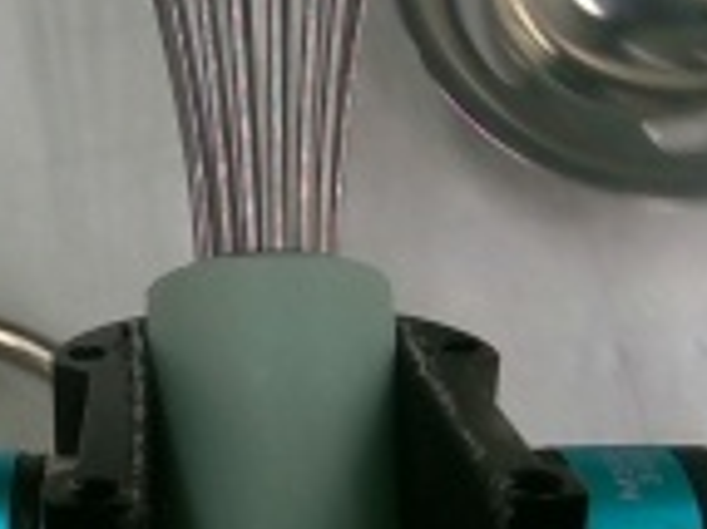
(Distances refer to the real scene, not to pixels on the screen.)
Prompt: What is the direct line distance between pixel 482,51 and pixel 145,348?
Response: 8.0 centimeters

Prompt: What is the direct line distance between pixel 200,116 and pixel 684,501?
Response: 5.3 centimeters

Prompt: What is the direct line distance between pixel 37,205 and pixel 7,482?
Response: 8.1 centimeters

